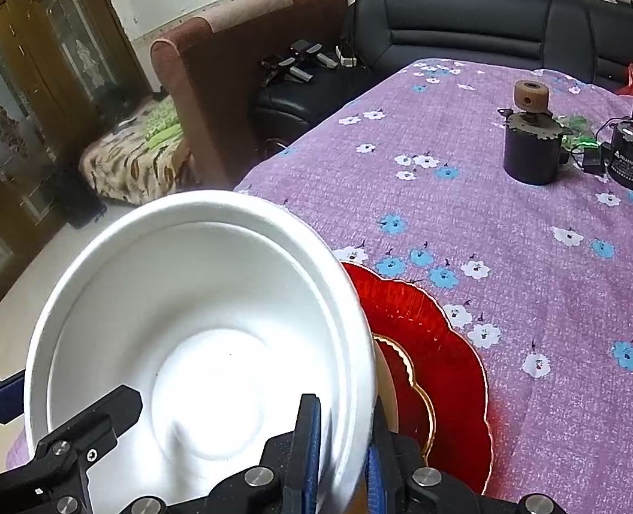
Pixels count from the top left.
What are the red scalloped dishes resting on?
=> The red dishes are on the surface covered by the purple flowered cloth.
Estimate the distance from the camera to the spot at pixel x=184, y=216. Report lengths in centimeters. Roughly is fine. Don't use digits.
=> Fourteen centimetres
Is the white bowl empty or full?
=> The white bowl is empty.
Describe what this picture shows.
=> A gripper is at a white bowl beside red scalloped dishes with gold edges, near a purple flowered cloth, with a dark sofa and other furniture in the background.
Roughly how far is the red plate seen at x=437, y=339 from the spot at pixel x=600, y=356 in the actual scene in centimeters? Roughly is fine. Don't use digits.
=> Twelve centimetres
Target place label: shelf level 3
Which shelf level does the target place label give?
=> The label gives shelf level 3.
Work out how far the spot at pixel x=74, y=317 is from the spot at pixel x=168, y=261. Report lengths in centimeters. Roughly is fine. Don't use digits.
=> Five centimetres
